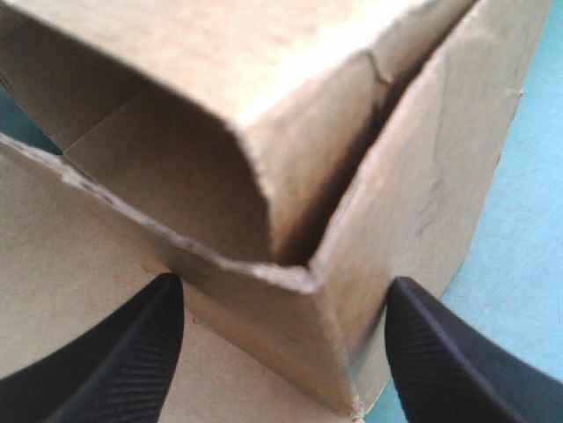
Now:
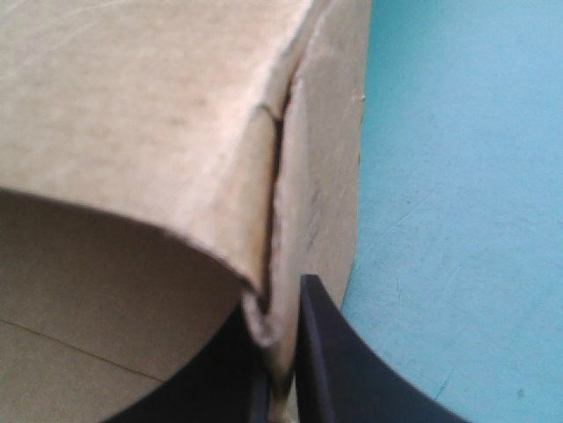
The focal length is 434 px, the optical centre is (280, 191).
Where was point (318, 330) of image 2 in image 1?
on the gripper
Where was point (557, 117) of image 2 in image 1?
out of view
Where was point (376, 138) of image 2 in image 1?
[541, 145]
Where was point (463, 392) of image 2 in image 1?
out of view
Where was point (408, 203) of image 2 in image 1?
out of view
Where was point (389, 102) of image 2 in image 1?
[558, 110]
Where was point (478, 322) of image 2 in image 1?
out of view
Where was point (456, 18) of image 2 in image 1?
out of view
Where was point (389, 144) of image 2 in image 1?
[556, 153]
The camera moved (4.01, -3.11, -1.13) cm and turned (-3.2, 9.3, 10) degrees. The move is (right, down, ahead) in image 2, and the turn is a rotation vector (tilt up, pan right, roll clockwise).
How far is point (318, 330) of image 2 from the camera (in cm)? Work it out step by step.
In image 1: it moves with the camera, so can't triangulate
Depth by eye ≈ 8.8 cm
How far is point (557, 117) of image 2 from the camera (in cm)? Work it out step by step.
In image 1: out of view, so can't triangulate
Depth by eye ≈ 29.6 cm
